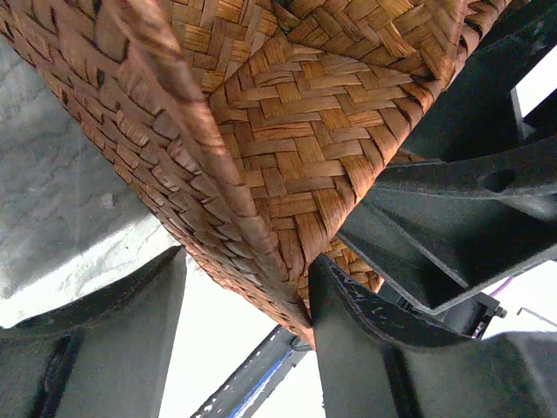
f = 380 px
**Question:** What distance separates the spot at (355, 26) from the camera? Round it.
**Answer:** It's roughly 13 centimeters from the lens.

**Question:** So is the spot at (43, 18) further from the camera than 20 centimeters, would you say?
**Answer:** nope

**Question:** Need depth of the spot at (319, 314) from the camera. Round it.
**Answer:** Depth: 11 centimeters.

**Question:** Tell me the distance from the viewpoint to the spot at (338, 186). Round it.
**Answer:** Its depth is about 12 centimeters.

**Question:** i need the depth for the spot at (551, 171)
Round it.
**Answer:** Looks like 10 centimeters.

